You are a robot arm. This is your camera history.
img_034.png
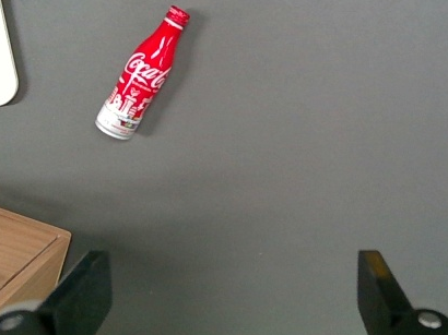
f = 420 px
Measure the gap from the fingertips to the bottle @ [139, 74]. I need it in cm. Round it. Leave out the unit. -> 42
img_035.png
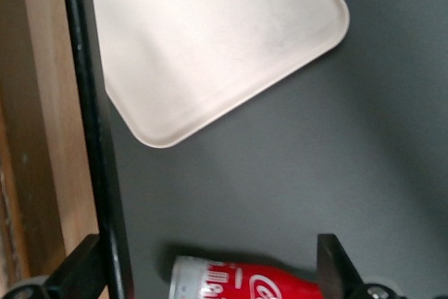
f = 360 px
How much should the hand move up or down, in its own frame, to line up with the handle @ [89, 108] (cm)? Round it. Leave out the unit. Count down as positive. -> -6
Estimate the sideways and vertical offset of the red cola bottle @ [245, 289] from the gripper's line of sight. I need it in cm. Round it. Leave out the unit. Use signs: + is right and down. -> 2, 16
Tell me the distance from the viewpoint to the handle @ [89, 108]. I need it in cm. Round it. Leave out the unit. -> 13
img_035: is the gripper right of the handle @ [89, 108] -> Yes.
